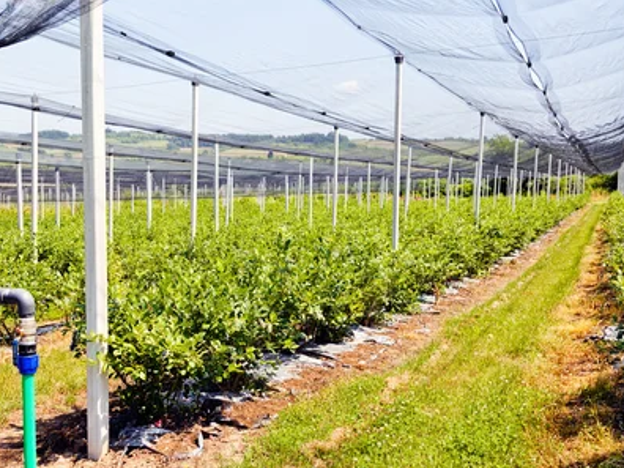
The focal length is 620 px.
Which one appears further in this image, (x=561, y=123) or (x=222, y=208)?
(x=222, y=208)

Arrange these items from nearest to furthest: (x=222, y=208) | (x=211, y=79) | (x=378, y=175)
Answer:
1. (x=211, y=79)
2. (x=222, y=208)
3. (x=378, y=175)

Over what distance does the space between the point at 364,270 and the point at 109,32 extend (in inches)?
160

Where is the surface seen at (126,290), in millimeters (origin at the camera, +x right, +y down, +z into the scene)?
(-1428, 437, 4663)

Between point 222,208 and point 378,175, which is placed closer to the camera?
point 222,208

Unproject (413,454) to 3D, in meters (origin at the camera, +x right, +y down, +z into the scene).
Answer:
(0.67, 1.46, 4.12)

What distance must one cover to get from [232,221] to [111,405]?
39.0 feet

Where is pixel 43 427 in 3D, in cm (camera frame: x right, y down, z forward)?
(-209, 151, 466)

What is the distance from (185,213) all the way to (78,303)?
1842cm

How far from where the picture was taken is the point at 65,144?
15.1 m

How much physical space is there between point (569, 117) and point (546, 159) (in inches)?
852

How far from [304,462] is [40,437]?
6.55 ft

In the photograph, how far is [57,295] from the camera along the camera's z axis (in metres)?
8.53

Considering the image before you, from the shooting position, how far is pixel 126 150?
1680cm

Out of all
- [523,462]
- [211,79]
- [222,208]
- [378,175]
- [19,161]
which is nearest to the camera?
[523,462]

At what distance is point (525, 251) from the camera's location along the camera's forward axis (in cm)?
1936

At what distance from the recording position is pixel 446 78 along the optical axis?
10260 millimetres

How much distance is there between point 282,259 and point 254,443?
2.65 meters

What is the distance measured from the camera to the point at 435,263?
10158 mm

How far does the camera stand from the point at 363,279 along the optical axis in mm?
7857

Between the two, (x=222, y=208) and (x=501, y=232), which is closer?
(x=501, y=232)

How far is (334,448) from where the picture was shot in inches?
170

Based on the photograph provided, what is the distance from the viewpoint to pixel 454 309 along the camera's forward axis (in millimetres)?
9894
